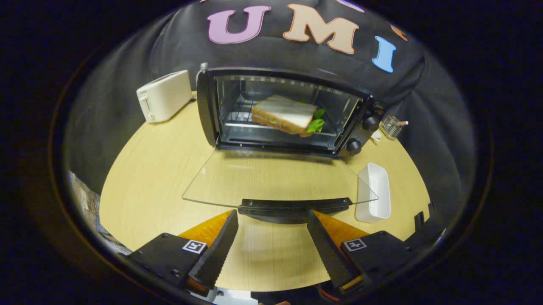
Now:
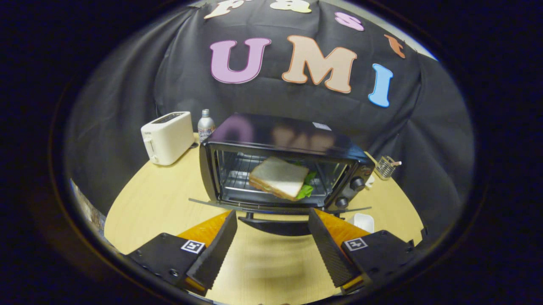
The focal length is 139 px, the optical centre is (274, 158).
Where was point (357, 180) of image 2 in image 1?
[370, 118]
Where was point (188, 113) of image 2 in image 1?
[185, 71]
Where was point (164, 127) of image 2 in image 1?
[160, 83]
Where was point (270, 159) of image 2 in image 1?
[274, 97]
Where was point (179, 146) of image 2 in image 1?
[176, 101]
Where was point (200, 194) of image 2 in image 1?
[197, 145]
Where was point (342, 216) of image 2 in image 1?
[352, 165]
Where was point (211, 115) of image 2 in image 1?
hidden
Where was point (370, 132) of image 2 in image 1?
[375, 94]
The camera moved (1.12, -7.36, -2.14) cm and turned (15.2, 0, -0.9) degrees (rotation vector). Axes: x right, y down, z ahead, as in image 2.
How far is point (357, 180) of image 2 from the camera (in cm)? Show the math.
Match in image 1: (370, 118)
Lens distortion: too large to triangulate
Estimated depth ≈ 22.9 cm
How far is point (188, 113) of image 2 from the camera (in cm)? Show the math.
Match in image 1: (185, 71)
Lens distortion: too large to triangulate
Estimated depth ≈ 44.4 cm
